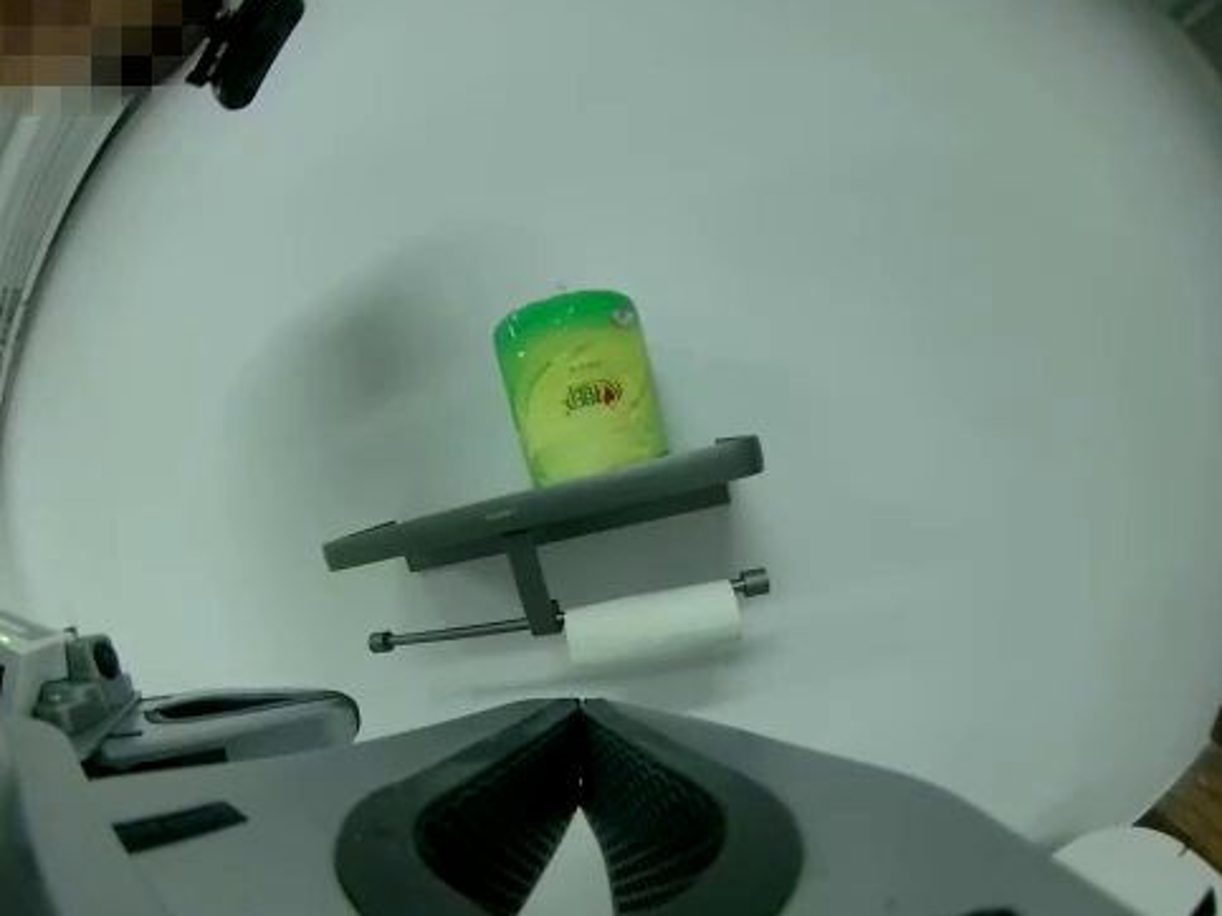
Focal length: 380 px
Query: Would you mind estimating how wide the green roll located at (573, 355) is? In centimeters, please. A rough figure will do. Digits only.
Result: 8
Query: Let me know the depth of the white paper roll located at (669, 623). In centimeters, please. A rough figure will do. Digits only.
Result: 22
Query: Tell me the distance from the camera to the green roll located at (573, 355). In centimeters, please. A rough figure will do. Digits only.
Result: 20
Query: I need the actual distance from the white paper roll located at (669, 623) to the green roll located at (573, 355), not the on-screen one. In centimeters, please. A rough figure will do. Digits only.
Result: 16
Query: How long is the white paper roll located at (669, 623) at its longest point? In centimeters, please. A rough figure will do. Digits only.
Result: 10
